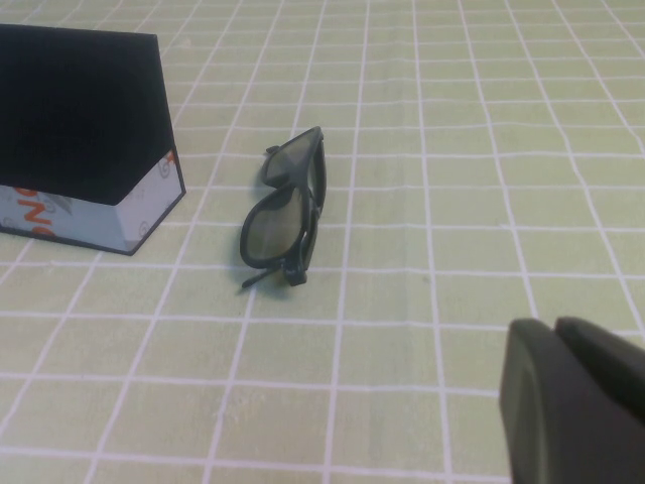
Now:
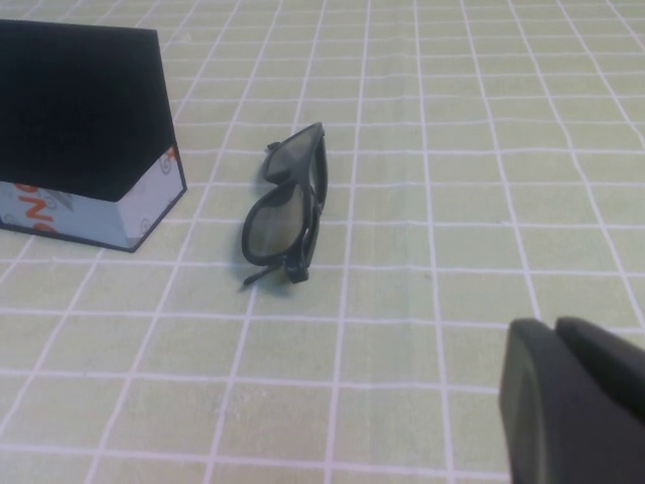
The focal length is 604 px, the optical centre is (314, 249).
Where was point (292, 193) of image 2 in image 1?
[291, 196]
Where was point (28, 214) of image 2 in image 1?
[27, 217]
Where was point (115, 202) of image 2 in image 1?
[114, 205]
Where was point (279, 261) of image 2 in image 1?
[277, 264]
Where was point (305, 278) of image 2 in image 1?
[304, 281]
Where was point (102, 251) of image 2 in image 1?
[100, 254]
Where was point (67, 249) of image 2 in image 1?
[65, 252]
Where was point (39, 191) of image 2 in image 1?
[38, 194]
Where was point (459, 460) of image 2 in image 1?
[457, 463]
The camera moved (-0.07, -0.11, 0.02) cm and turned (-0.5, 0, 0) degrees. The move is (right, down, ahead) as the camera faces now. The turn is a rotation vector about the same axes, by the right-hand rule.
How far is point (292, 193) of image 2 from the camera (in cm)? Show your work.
Match in image 1: (291, 196)
Lens distortion: small
With the camera's turn undone = (291, 196) rotated by (0.5, 0, 0) degrees = (291, 191)
Shift in y = 191 - 193 = -2 px, too small to triangulate
Estimated depth ≈ 36.5 cm
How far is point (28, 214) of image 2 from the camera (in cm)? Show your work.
Match in image 1: (27, 217)
Lens distortion: small
With the camera's turn undone = (27, 217) rotated by (0.5, 0, 0) degrees = (27, 212)
Shift in y = 212 - 214 = -2 px, too small to triangulate
Estimated depth ≈ 36.9 cm
